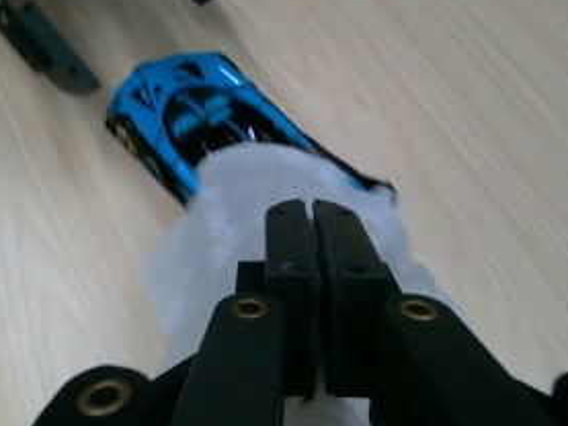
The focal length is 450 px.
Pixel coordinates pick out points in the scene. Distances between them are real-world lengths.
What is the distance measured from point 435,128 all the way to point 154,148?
0.157m

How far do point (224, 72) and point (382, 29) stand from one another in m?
0.123

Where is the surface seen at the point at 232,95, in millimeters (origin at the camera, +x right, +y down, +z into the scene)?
(-25, -58, 215)

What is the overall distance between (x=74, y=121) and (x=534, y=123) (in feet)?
0.854

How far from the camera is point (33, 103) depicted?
22.5 cm

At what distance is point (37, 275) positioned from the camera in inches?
7.44

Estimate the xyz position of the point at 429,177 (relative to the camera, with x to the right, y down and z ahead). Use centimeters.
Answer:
(7.8, -1.9, 24.2)

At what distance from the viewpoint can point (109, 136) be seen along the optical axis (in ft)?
0.733

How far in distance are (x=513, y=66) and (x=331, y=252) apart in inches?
10.43

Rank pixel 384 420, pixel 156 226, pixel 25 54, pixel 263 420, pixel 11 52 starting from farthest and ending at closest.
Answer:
pixel 11 52 > pixel 156 226 > pixel 25 54 > pixel 384 420 > pixel 263 420

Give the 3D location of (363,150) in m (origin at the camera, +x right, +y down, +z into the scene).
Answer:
(0.043, -0.034, 0.243)

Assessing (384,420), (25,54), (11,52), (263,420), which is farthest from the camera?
(11,52)

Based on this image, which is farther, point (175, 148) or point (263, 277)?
point (175, 148)

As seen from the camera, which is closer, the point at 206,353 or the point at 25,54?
the point at 206,353

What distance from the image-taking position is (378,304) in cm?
7.8

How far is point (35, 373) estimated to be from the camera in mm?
173

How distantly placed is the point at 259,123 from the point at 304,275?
142 mm

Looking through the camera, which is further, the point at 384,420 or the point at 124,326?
the point at 124,326

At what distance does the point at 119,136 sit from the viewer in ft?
0.697

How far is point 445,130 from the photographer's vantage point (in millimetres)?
258

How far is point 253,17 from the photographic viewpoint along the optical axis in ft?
0.900

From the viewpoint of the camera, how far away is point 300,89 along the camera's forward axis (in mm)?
255

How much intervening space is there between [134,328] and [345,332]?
0.439ft
